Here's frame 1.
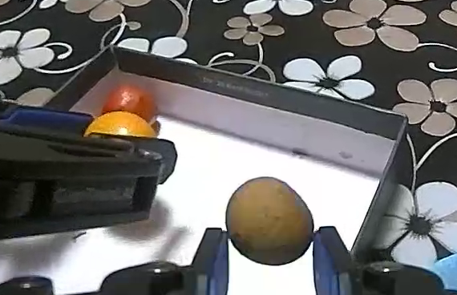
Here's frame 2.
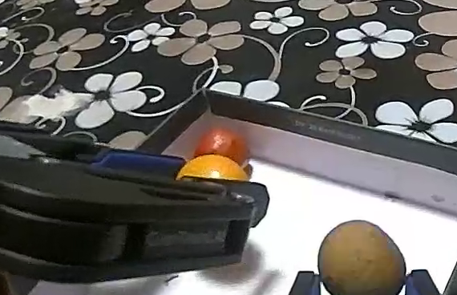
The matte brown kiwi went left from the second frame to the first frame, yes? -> yes
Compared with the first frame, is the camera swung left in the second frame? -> yes
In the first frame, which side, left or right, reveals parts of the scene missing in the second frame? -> right
